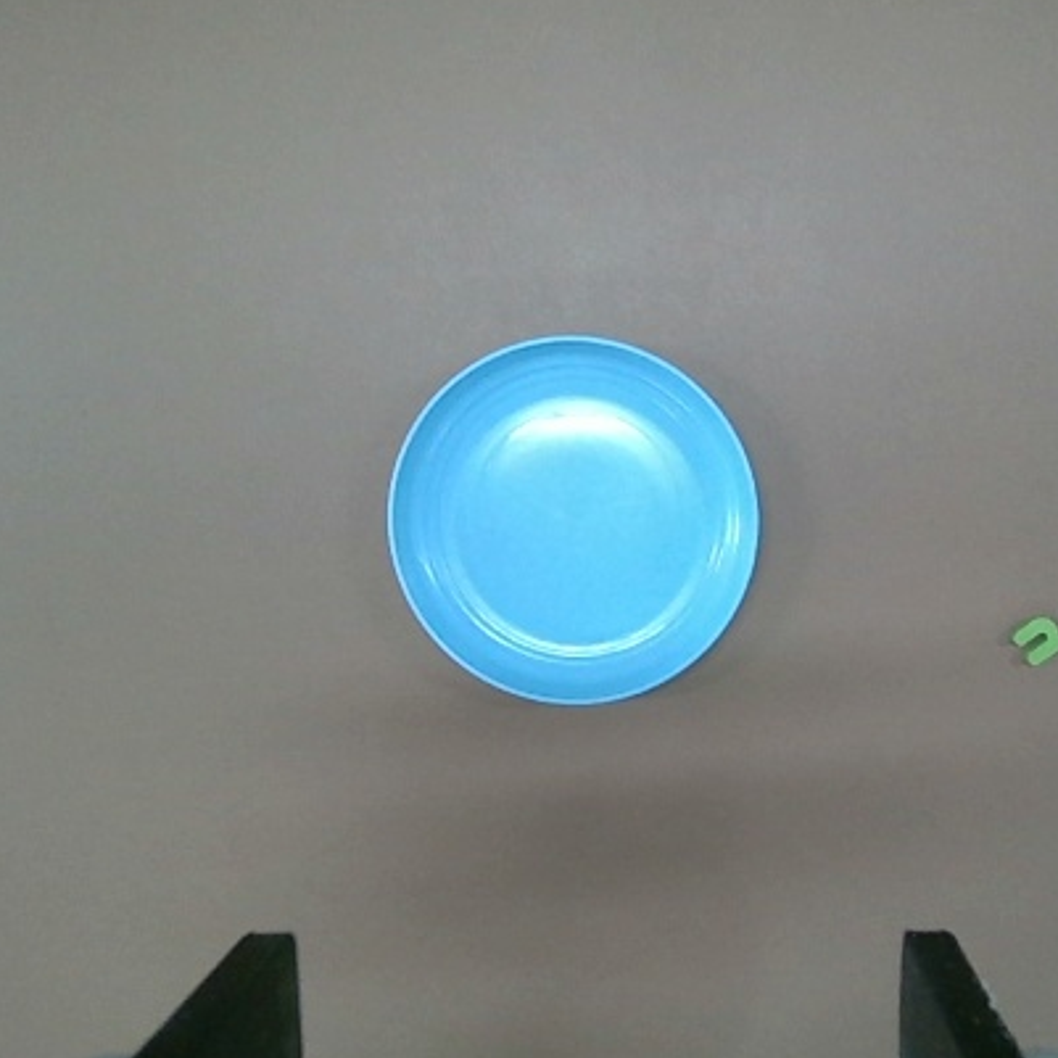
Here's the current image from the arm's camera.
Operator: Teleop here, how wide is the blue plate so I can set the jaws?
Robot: About 19.8 cm.
